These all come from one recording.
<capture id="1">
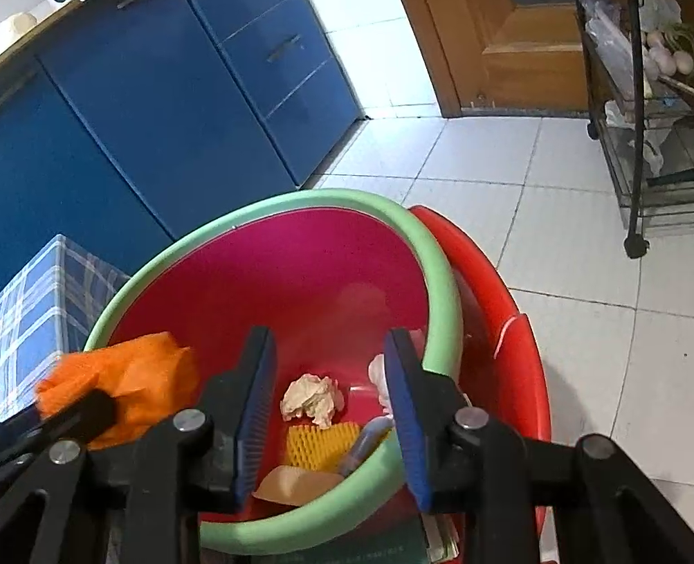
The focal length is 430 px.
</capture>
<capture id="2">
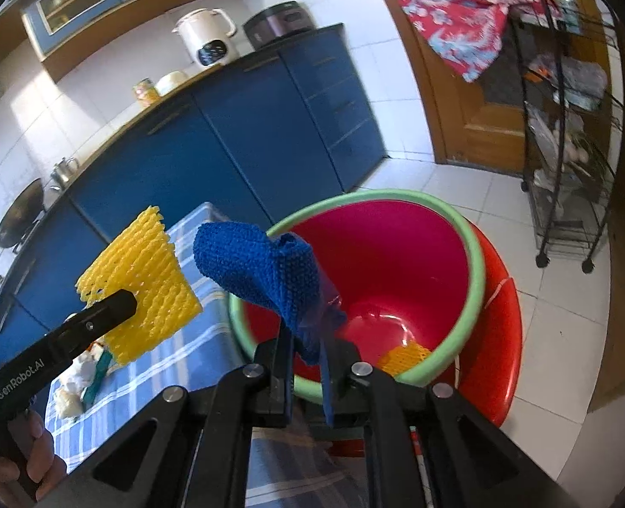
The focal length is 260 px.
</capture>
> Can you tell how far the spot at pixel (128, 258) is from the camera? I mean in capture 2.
139 mm
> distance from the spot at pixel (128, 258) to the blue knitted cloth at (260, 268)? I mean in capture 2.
113 mm
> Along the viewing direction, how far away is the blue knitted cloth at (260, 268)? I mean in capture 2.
89 mm
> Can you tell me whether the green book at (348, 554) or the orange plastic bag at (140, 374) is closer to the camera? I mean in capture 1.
the orange plastic bag
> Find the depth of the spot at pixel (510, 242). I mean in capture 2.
710 mm
